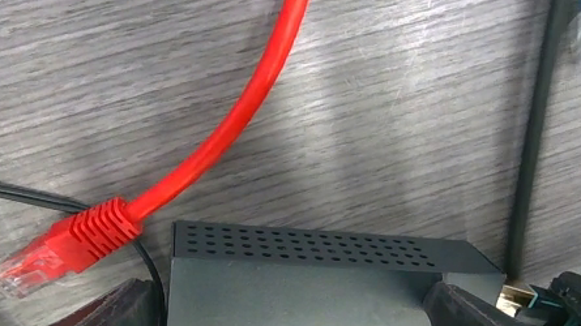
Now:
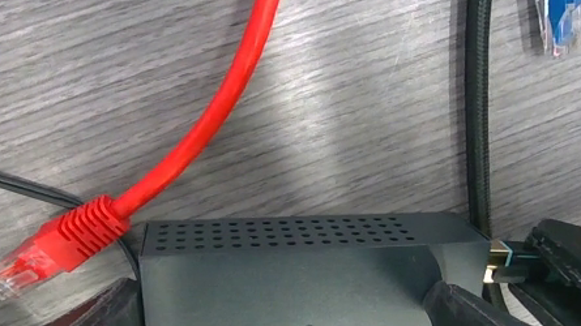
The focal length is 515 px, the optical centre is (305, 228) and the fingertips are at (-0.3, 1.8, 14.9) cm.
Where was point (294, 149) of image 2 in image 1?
[292, 175]
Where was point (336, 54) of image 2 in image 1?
[338, 85]
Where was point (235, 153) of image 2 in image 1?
[233, 176]
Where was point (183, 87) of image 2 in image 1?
[186, 110]
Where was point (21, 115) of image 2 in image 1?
[20, 129]
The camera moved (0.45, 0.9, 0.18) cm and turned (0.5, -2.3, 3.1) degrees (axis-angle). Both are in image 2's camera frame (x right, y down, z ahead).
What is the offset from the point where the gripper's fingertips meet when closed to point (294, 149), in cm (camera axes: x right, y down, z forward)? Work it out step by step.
Same point in image 1: (292, 175)
Lens distortion: small
With the camera's turn undone = (292, 175) rotated by (-0.5, 2.3, -3.1) degrees = (310, 180)
Disparity in y = 180 - 149 = 31 px
Pixels from centre = 180 - 228 = -48 px
Depth = (focal length * move down - pixels from centre * move ahead) / disparity = (515 * 0.9 - (-48) * 0.18) / 31 = (463.5 - (-8.64)) / 31 = 472.14 / 31 = 15.2 cm
Right of the camera = (x - centre x) * depth / focal length = (294 - 305) * 15.2 / 515 = -0.3 cm
Down from the camera = (y - centre y) * depth / focal length = (149 - 228) * 15.2 / 515 = -2.3 cm
Offset = (right, down, depth) - fingertips = (-0.3, -2.3, 15.2) - (-0.3, 1.8, 14.9) = (0.0, -4.1, 0.3) cm
Would closing now pinch that exact spot? no
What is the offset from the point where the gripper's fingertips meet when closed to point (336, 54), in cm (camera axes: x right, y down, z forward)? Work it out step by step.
Same point in image 1: (338, 85)
Lens distortion: small
With the camera's turn undone = (338, 85) rotated by (-0.5, 2.3, -3.1) degrees = (351, 87)
Disparity in y = 87 - 54 = 33 px
Pixels from centre = 87 - 228 = -141 px
Depth = (focal length * move down - pixels from centre * move ahead) / disparity = (515 * 0.9 - (-141) * 0.18) / 33 = (463.5 - (-25.38)) / 33 = 488.88 / 33 = 14.8 cm
Right of the camera = (x - centre x) * depth / focal length = (336 - 305) * 14.8 / 515 = 0.9 cm
Down from the camera = (y - centre y) * depth / focal length = (54 - 228) * 14.8 / 515 = -5.0 cm
Offset = (right, down, depth) - fingertips = (0.9, -5.0, 14.8) - (-0.3, 1.8, 14.9) = (1.2, -6.8, -0.1) cm
Would closing now pinch that exact spot? no
